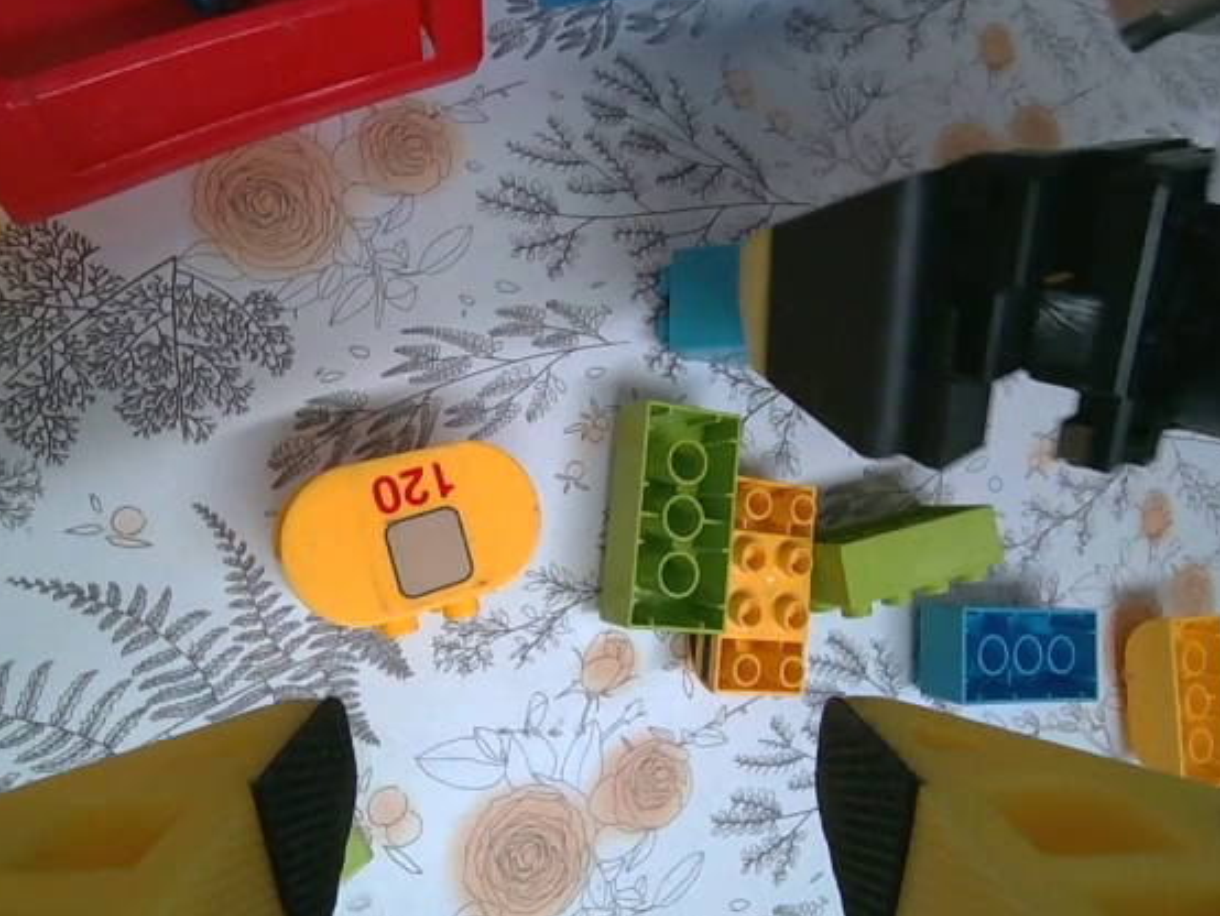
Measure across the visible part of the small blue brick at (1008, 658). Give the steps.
Physical size ≈ 3.1 cm
Opposite edges: (1008, 608), (1008, 701)
Size in pixels = 701 − 608 = 93 px
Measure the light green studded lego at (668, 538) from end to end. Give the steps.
Physical size ≈ 6.3 cm
Opposite edges: (661, 627), (680, 406)
Size in pixels = √((680 − 661)² + (627 − 406)²) = 222 px
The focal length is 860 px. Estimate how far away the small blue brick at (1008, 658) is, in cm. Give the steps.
Distance from the camera = focal length × physical size ÷ size in pixels = 860 × 3.1 ÷ 93 = 28.7 cm
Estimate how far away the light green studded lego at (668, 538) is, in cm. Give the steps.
Distance from the camera = focal length × physical size ÷ size in pixels = 860 × 6.3 ÷ 222 = 24.4 cm
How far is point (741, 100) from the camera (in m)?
0.29
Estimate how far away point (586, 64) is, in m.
0.27
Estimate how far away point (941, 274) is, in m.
0.17
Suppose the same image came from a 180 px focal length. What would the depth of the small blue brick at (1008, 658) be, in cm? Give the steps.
Distance from the camera = focal length × physical size ÷ size in pixels = 180 × 3.1 ÷ 93 = 6.0 cm
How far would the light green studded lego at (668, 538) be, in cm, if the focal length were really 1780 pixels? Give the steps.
Distance from the camera = focal length × physical size ÷ size in pixels = 1780 × 6.3 ÷ 222 = 50.5 cm
